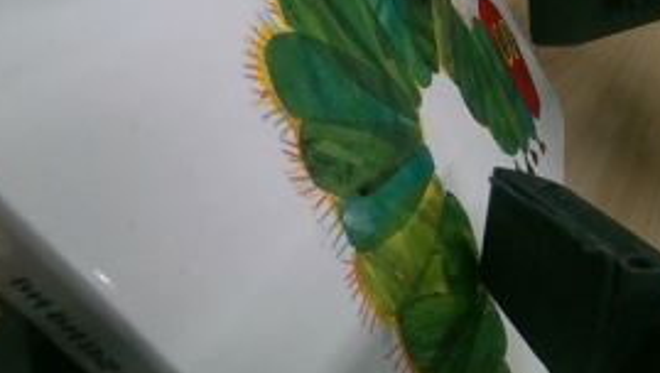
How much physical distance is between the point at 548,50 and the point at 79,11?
0.850 ft

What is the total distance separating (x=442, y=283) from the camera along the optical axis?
85mm

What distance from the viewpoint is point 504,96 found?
5.97 inches

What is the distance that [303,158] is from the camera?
0.066m

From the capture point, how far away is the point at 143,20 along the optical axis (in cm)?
5.3

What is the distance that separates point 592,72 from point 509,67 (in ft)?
0.447

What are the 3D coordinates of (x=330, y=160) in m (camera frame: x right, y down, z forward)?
(0.000, -0.003, 0.071)

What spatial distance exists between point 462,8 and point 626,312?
10.1cm

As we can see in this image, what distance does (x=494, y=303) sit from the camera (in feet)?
0.322

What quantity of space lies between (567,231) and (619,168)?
18.3cm

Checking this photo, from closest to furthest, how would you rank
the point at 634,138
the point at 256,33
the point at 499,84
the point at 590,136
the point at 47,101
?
1. the point at 47,101
2. the point at 256,33
3. the point at 499,84
4. the point at 590,136
5. the point at 634,138

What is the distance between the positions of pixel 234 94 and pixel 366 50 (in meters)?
0.036

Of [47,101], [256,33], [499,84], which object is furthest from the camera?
[499,84]

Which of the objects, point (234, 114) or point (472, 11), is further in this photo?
point (472, 11)

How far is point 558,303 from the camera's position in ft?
0.255

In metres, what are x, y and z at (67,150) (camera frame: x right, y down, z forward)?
(-0.022, -0.003, 0.042)

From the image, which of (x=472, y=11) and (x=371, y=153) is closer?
(x=371, y=153)

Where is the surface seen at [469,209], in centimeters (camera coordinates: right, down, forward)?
(2.6, 0.4, 10.3)

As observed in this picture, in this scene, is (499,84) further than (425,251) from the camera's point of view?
Yes

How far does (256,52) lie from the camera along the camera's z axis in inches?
2.56

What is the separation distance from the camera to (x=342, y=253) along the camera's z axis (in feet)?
0.220

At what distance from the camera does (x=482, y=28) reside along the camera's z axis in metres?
0.156

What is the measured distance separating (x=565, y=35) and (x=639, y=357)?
9.9cm
